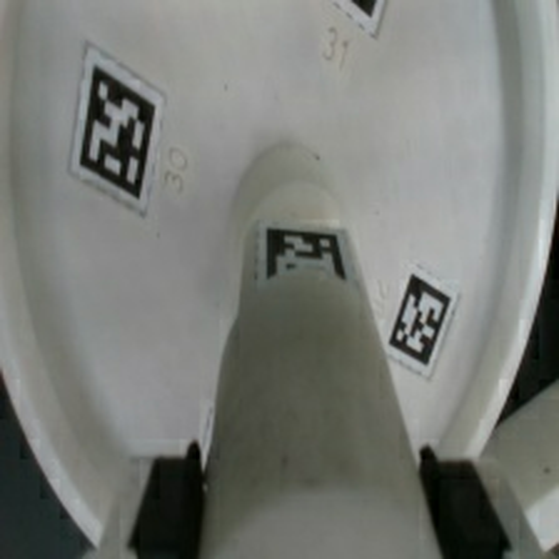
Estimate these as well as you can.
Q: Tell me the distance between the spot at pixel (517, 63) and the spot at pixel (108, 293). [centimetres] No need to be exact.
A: Approximately 17 cm.
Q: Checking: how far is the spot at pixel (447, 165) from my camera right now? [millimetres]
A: Approximately 167 mm.
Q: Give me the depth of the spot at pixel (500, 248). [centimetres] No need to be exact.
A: Approximately 17 cm.
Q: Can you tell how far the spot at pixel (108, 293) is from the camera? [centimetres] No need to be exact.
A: Approximately 16 cm.
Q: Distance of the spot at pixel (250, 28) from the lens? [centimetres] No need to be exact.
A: Approximately 14 cm.
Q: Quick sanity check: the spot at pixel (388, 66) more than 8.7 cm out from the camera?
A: Yep.
